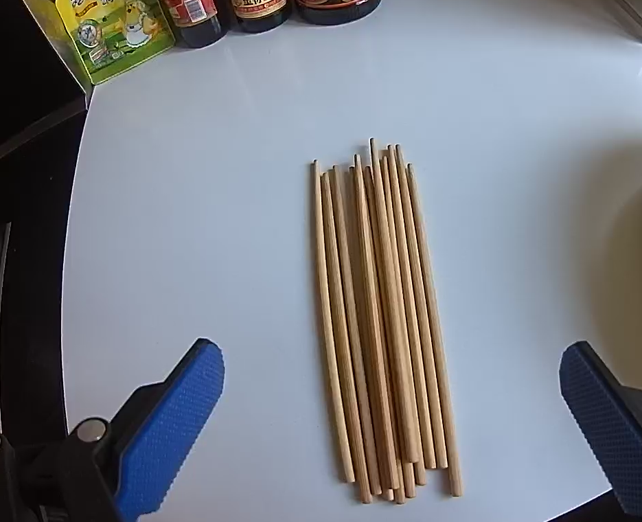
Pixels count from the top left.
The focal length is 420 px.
| distance from camera to the spot at (x=187, y=480) | 26 centimetres |
| the spot at (x=276, y=466) distance from lens | 25 centimetres |
| d(the spot at (x=187, y=480), the spot at (x=402, y=167)) | 28 centimetres |
| lens-to-spot at (x=440, y=98) distance | 34 centimetres |
| depth of the spot at (x=363, y=55) | 38 centimetres |
